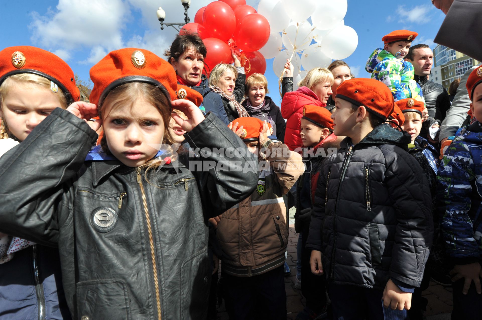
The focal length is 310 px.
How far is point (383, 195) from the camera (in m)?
0.910
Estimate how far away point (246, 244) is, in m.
1.058
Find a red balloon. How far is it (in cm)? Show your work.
Pixel: (216, 53)
Endpoints: (208, 75), (219, 39)
Size in the image = √((219 - 208)² + (75 - 39)²) = 38 px
Real size ≈ 26.9 cm
Depth = focal length × real size / size in the image = 310 × 26.9 / 38 = 219.4 cm
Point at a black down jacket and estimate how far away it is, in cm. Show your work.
Pixel: (372, 213)
Endpoints: (369, 287), (377, 126)
Size in the image = √((377 - 369)² + (287 - 126)²) = 161 px
Real size ≈ 47.8 cm
Depth = focal length × real size / size in the image = 310 × 47.8 / 161 = 92.0 cm
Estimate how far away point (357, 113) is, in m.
1.026
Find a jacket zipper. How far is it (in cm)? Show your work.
Pixel: (336, 204)
Endpoints: (329, 277), (350, 145)
Size in the image = √((350 - 329)² + (277 - 145)²) = 134 px
Real size ≈ 42.8 cm
Depth = focal length × real size / size in the image = 310 × 42.8 / 134 = 99.0 cm
